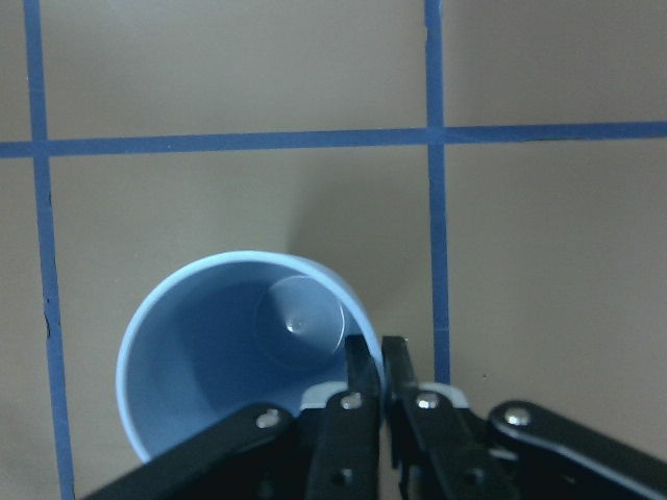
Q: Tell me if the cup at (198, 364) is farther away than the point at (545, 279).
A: nope
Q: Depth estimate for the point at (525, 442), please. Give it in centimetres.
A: 10.1 cm
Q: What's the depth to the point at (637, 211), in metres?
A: 0.292 m
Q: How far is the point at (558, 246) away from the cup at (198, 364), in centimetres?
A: 21.9 cm
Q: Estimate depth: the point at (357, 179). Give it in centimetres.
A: 29.4 cm
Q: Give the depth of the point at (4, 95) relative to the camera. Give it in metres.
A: 0.295 m
